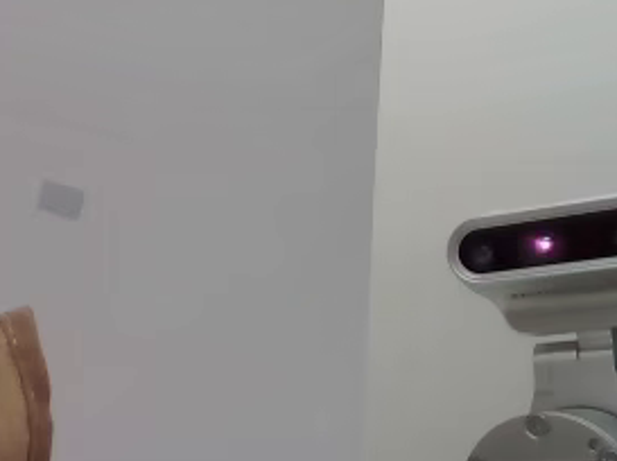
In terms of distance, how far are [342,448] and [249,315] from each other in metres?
0.102

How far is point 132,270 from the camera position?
0.879 meters

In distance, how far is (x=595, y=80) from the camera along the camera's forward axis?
193.9cm

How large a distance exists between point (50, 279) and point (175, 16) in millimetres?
187

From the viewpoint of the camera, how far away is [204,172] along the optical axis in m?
0.877

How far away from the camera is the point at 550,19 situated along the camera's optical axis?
76.45 inches

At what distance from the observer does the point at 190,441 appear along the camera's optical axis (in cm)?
87.5

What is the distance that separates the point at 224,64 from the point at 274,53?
3.2 cm

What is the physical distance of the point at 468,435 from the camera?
194.9 centimetres

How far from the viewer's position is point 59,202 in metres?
0.881

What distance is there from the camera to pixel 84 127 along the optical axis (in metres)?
0.879

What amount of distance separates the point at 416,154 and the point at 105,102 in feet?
3.655

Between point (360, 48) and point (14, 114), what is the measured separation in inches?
8.86

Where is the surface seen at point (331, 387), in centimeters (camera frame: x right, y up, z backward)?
(1.4, -9.9, -87.2)

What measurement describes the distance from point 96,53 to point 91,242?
12.2 cm

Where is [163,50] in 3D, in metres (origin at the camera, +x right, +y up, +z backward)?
(-0.092, 0.115, -0.877)

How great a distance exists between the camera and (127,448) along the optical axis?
34.53 inches

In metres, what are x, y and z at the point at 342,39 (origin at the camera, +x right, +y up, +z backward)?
(0.021, 0.120, -0.875)
